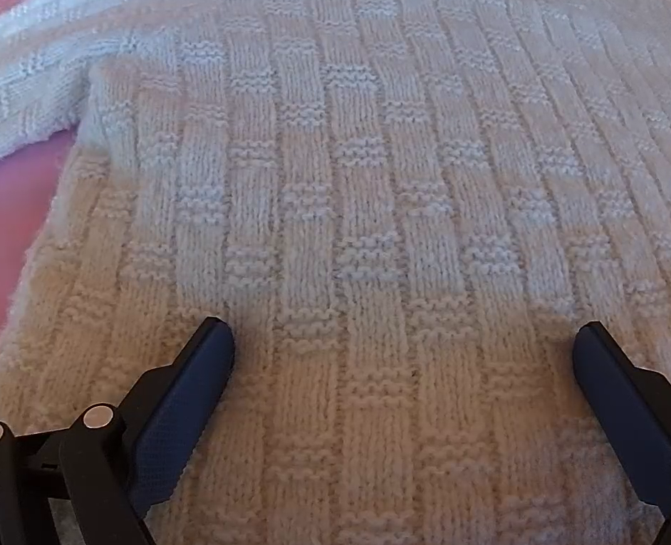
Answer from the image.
The cream knitted sweater seen at (406, 175) lies at roughly 12.4 centimeters from the camera.
The spot at pixel (401, 263) appears at a camera distance of 11.5 centimeters.
Comparing how far the spot at pixel (571, 437) and the spot at pixel (568, 209) are from the camera, the nearer is the spot at pixel (571, 437).
Comparing the spot at pixel (493, 284) and the spot at pixel (288, 92), the more distant object is the spot at pixel (288, 92).
Looking through the camera, the spot at pixel (204, 281) is about 11.6 centimeters away.
The scene depth at the spot at pixel (43, 277) is 11.3 centimeters.
In the real scene, the cream knitted sweater seen at (406, 175) and the spot at pixel (568, 209) are separated by 5.1 centimeters, point to point.
